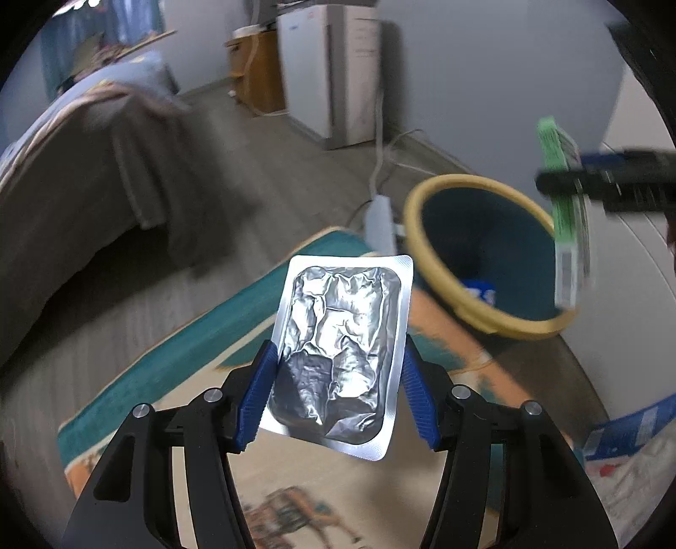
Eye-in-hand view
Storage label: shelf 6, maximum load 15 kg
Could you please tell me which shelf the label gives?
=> The label gives shelf 6.
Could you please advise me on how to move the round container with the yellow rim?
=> Please grip it by the rim and keep it upright so that nothing inside falls out.
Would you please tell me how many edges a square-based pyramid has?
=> A square-based pyramid has eight edges.
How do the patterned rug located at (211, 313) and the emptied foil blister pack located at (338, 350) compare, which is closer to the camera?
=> emptied foil blister pack
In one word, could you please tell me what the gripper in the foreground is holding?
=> Packet
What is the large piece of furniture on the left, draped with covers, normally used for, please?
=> Sleeping or resting
